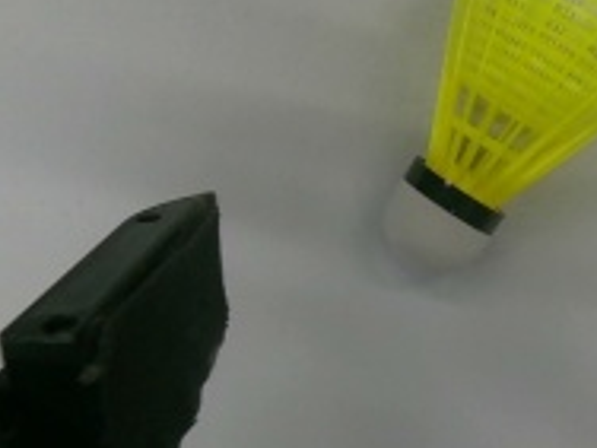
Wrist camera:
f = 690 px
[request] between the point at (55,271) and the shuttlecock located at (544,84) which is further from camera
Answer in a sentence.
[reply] The more distant is the point at (55,271).
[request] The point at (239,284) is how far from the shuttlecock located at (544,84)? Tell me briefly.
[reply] 9.2 cm
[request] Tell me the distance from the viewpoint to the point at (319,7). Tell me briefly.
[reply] About 18.7 cm.
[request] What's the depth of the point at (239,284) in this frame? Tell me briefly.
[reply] Somewhere near 18.4 cm.
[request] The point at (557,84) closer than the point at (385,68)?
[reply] yes
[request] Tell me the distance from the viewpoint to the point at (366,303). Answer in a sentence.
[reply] I'd say 18.1 cm.
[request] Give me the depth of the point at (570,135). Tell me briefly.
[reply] Maybe 14.6 cm.
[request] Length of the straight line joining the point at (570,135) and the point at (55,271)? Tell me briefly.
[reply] Approximately 13.1 cm.
